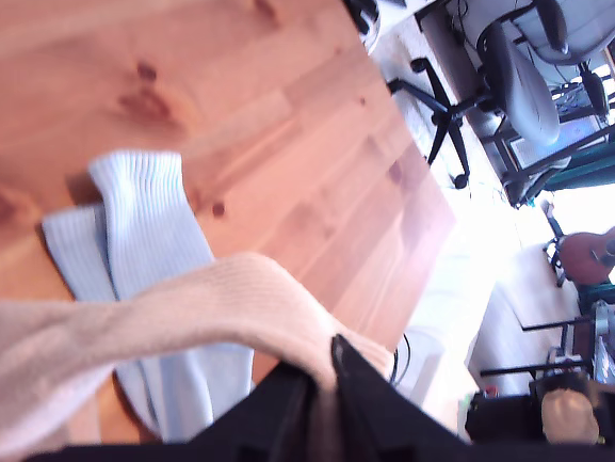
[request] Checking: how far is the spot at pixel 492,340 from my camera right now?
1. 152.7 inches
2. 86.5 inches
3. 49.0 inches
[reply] 2.
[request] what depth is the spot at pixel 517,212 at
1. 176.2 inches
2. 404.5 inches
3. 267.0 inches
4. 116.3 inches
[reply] 4.
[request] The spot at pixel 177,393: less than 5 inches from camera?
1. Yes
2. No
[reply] 2.
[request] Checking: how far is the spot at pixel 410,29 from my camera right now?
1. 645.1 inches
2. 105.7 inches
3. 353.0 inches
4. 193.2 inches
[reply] 2.
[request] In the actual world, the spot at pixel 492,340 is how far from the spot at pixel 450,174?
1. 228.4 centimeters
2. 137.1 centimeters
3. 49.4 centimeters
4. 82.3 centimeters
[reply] 4.
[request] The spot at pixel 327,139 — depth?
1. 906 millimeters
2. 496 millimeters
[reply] 2.
